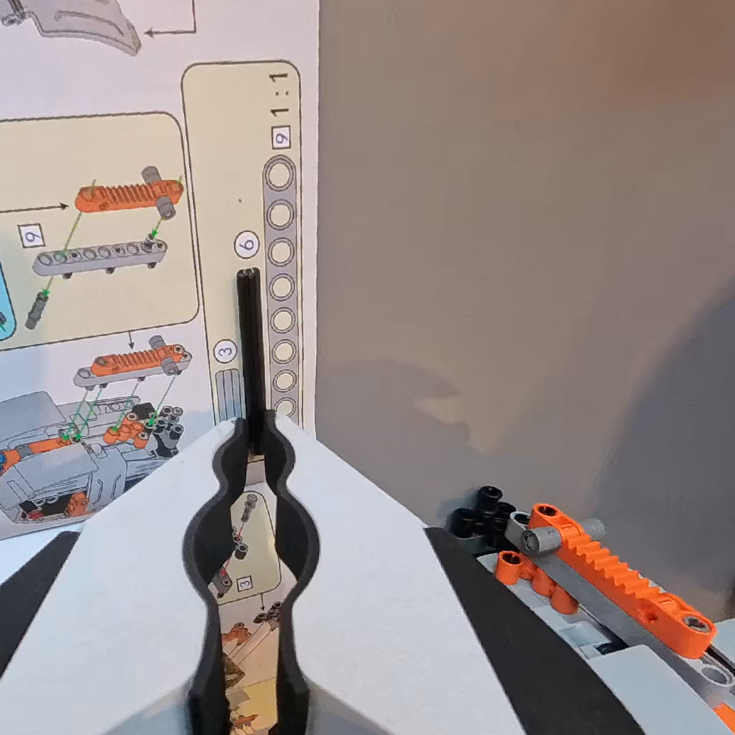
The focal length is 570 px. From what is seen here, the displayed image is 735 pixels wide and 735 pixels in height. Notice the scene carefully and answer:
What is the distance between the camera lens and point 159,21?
0.116 m

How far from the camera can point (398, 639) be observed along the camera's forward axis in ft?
0.239

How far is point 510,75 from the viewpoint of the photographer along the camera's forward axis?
15.8 centimetres

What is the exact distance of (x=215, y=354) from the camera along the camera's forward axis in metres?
0.136

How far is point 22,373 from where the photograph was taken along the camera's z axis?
11.5 centimetres

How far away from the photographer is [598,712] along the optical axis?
0.067 meters

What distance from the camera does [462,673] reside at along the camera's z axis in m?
0.069

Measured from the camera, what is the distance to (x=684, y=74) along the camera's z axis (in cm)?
18.2
